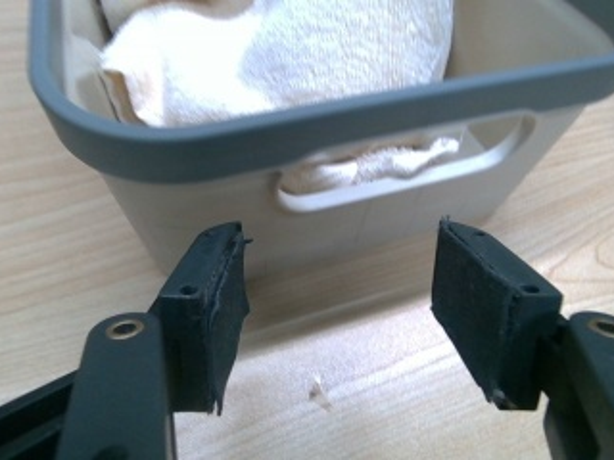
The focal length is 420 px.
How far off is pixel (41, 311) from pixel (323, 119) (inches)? 5.4 in
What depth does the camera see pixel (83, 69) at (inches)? 5.9 in
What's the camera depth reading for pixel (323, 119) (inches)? 4.0 in
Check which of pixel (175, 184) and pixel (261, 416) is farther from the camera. pixel (261, 416)
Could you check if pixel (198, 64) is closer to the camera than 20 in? yes
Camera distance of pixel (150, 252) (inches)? 5.8 in
